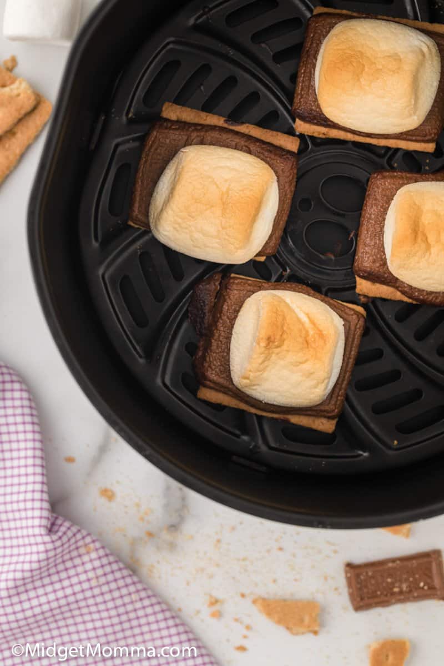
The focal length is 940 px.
Input: Tell me if the toasted marshmallow at [214, 204] is wider than 5 inches.
Output: No
Input: Please, the length of the graham cracker crumb at [291, 614]?
Output: 1.1 inches
Input: Looking at the picture, what's the actual width of the chocolate square on graham cracker at [217, 346]?
Output: 2.1 inches
